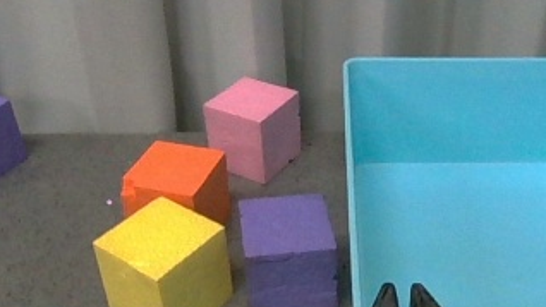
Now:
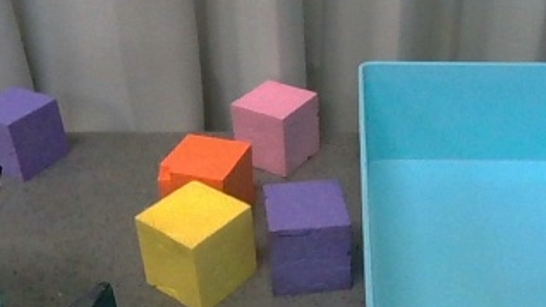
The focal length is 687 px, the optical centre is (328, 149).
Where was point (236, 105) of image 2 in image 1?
[208, 106]
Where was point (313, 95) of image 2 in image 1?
[294, 93]
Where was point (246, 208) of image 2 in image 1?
[219, 229]
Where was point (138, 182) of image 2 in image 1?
[102, 192]
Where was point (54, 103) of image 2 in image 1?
[7, 105]
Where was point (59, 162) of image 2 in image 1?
[16, 169]
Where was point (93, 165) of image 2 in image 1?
[54, 173]
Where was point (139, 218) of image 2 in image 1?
[98, 244]
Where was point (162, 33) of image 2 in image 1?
[127, 27]
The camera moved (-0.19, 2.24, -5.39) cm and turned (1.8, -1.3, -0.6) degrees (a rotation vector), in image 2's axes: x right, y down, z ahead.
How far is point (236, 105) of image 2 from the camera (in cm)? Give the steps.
In image 1: (208, 106)
Lens distortion: small
Corrected for the turn = (208, 106) rotated by (-1.8, 1.3, 0.6) degrees = (225, 127)
Shift in y = 127 - 105 = 22 px
Pixels from centre = 127 - 149 = -22 px
Depth = (focal length · move down - pixels from centre · move ahead) / shift = (687 · 2.24 - (-22) · (-5.39)) / 22 = (1538.88 - 118.58) / 22 = 1420.3 / 22 = 64.6 cm
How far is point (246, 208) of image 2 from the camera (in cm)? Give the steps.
In image 1: (219, 229)
Lens distortion: small
Corrected for the turn = (219, 229) rotated by (-1.8, 1.3, 0.6) degrees = (234, 250)
Shift in y = 250 - 208 = 42 px
Pixels from centre = 250 - 149 = 101 px
Depth = (focal length · move down - pixels from centre · move ahead) / shift = (687 · 2.24 - 101 · (-5.39)) / 42 = (1538.88 - (-544.39)) / 42 = 2083.27 / 42 = 49.6 cm
